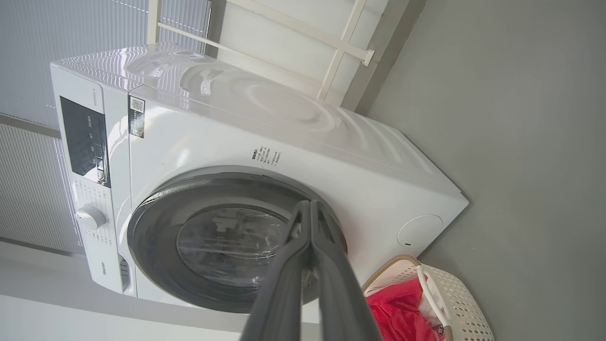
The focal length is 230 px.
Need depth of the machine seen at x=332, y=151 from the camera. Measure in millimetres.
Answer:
424mm
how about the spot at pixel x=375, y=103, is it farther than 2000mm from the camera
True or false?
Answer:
false
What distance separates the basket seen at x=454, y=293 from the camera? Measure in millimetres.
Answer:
383mm
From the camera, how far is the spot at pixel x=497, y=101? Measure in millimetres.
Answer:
517mm
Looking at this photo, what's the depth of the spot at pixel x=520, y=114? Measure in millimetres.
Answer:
465mm
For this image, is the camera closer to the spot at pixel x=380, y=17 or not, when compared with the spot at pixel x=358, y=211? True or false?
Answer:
false
